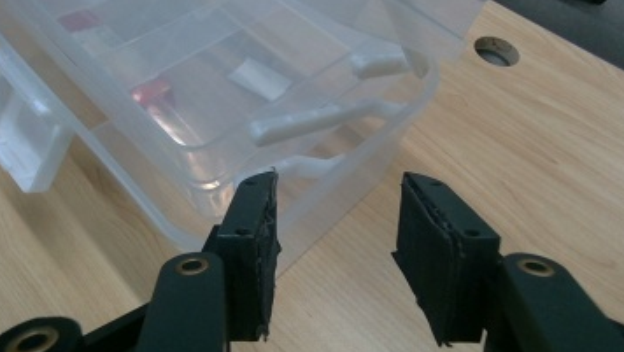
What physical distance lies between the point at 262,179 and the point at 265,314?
3.9cm

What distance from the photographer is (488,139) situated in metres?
0.344

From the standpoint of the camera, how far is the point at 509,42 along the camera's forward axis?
1.395ft

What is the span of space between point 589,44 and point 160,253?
171.5 cm

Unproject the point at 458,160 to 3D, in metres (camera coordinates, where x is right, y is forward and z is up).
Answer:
(0.125, 0.327, 0.013)

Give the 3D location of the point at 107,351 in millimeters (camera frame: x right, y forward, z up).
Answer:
(-34, 62, -29)

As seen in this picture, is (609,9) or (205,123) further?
(609,9)

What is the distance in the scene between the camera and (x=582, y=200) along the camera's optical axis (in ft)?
1.044

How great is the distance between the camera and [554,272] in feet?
0.224

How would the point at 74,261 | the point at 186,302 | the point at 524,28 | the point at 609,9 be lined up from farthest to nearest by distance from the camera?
1. the point at 609,9
2. the point at 524,28
3. the point at 74,261
4. the point at 186,302

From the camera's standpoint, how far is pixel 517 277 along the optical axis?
6.7 centimetres

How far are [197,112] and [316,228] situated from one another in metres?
0.144

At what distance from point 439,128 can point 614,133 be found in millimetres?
174

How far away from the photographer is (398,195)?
30.3 centimetres

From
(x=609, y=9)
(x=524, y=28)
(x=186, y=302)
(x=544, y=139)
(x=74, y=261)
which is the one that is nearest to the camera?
(x=186, y=302)

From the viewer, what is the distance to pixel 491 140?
13.53 inches

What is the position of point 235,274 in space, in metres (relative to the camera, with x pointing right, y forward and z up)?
(-0.015, 0.076, -0.020)

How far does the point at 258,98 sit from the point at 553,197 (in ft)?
0.856

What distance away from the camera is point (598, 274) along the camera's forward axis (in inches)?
11.14

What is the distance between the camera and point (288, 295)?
25.1 cm

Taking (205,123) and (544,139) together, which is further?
(544,139)

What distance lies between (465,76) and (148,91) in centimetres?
30.3

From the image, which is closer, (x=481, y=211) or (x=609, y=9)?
(x=481, y=211)
